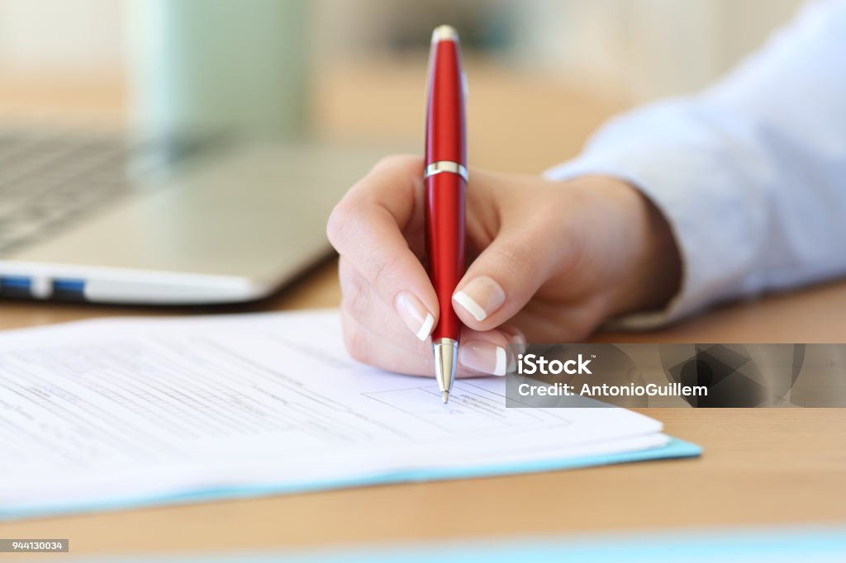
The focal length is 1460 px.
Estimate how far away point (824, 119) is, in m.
0.67
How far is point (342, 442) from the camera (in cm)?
44.7
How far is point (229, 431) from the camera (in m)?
0.45
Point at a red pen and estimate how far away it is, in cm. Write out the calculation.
Pixel: (444, 192)
Endpoints: (444, 26), (444, 400)
Span in the image = 400 − 26 = 374 px
Physical span ≈ 13.0 cm
Depth = focal length × physical span ÷ span in the image = 1460 × 13.0 ÷ 374 = 50.7 cm
